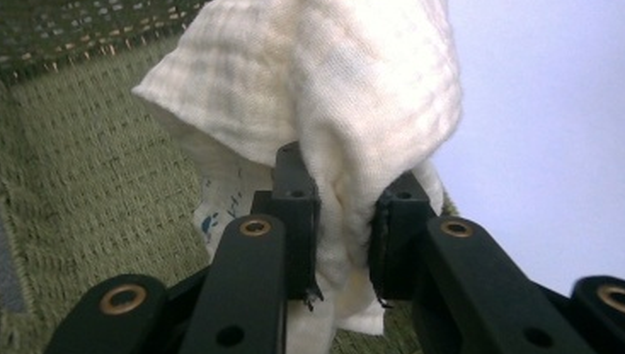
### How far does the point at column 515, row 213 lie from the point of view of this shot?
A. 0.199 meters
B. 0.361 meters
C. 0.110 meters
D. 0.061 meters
B

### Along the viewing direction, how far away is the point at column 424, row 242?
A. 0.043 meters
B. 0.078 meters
B

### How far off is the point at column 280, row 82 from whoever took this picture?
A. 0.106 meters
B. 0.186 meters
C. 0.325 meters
A

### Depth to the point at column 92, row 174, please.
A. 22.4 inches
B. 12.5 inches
B

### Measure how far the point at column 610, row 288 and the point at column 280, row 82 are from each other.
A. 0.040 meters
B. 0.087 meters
B

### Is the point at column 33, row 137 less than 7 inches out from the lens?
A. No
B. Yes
A

